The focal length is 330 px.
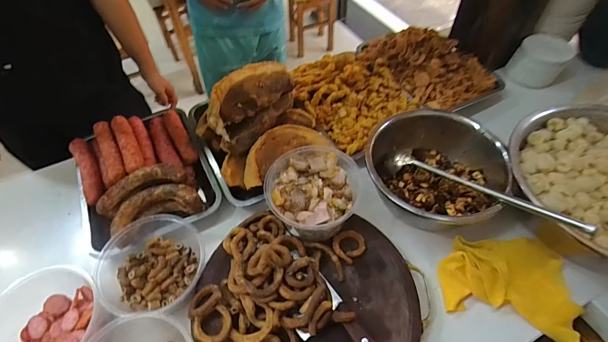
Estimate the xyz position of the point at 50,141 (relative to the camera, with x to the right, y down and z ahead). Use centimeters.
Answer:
(-67.2, -7.7, 88.4)

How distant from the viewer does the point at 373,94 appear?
83.4 cm

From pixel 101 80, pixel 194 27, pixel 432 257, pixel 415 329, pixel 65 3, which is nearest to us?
pixel 415 329

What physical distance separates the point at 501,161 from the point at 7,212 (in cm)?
106.0

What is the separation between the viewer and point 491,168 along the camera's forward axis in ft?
2.23

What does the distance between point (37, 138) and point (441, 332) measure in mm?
1040

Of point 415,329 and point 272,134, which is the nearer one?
point 415,329

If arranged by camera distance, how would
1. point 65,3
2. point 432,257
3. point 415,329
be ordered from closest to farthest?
point 415,329
point 432,257
point 65,3

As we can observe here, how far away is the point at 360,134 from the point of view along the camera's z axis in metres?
0.75

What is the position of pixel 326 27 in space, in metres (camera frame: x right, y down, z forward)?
(0.163, -1.057, 2.450)

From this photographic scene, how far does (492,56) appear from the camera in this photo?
0.93m

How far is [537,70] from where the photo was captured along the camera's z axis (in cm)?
92.4

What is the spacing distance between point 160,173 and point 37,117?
460 mm

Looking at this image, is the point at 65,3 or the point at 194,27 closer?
the point at 65,3

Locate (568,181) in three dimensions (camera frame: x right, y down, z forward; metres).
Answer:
(0.467, 0.019, 0.589)

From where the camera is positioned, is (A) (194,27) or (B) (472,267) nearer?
(B) (472,267)

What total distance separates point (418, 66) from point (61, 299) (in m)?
0.93

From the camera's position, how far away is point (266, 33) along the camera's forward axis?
115.7 cm

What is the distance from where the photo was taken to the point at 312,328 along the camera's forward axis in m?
0.49

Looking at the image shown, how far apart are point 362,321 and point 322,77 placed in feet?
1.87

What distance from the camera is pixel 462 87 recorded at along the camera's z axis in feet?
2.87

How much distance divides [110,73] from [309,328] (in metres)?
0.86

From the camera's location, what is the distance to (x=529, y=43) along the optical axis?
927 millimetres
